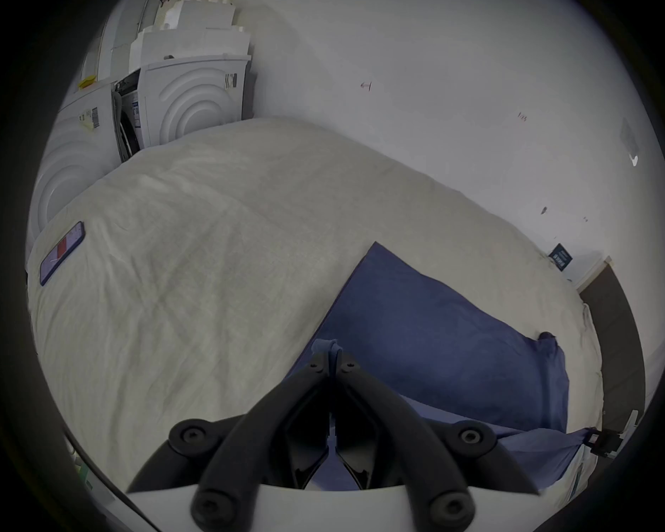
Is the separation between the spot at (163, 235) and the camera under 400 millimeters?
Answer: yes
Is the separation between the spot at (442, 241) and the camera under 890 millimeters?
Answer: yes
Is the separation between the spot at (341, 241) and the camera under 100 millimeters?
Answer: no
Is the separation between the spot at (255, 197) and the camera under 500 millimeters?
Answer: yes
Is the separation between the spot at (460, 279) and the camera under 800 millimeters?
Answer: yes
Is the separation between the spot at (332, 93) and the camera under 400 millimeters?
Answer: no
